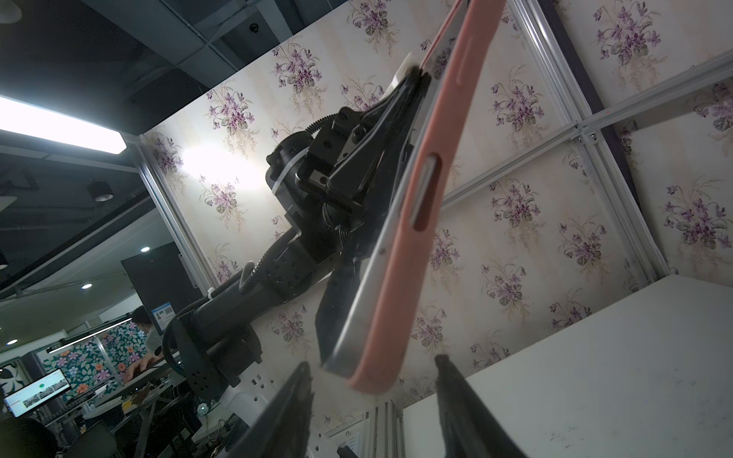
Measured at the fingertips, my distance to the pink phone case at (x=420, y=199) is sixty-four millimetres.
